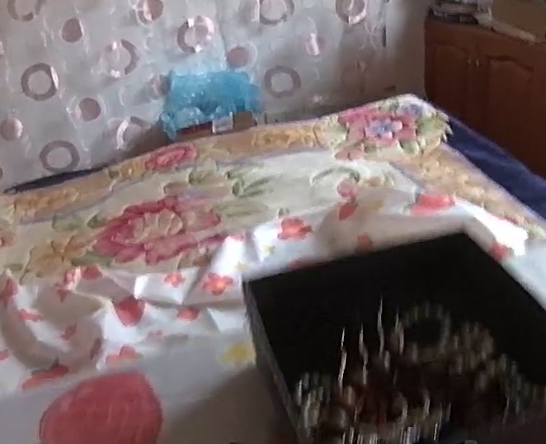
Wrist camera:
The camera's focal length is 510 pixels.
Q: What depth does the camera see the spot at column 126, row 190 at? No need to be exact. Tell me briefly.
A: About 1.2 m.
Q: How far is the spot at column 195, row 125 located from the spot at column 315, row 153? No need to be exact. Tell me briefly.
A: 0.8 m
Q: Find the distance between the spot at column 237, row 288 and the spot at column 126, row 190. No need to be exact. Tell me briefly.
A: That's roughly 0.6 m.
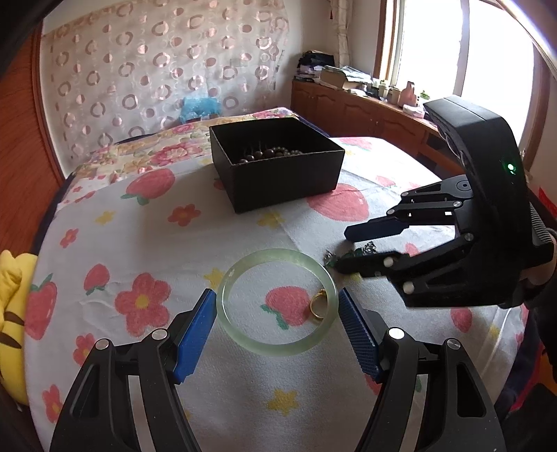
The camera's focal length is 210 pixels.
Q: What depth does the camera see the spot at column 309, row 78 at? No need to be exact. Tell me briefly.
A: About 1.7 m.
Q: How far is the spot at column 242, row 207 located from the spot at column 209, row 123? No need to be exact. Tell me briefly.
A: 1.2 m
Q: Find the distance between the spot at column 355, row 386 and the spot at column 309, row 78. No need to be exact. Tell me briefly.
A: That's roughly 2.3 m.
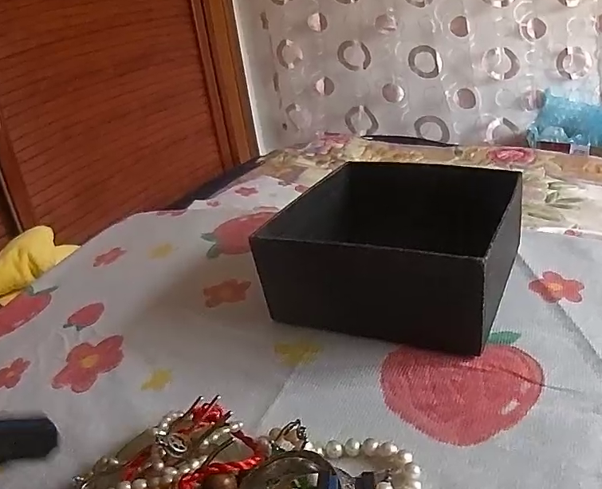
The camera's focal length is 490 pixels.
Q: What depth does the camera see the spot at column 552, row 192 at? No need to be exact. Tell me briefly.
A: About 1.1 m.
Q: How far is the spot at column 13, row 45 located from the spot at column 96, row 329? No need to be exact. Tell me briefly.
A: 0.8 m
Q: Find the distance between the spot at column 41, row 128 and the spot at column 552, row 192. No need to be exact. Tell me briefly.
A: That's roughly 1.2 m.
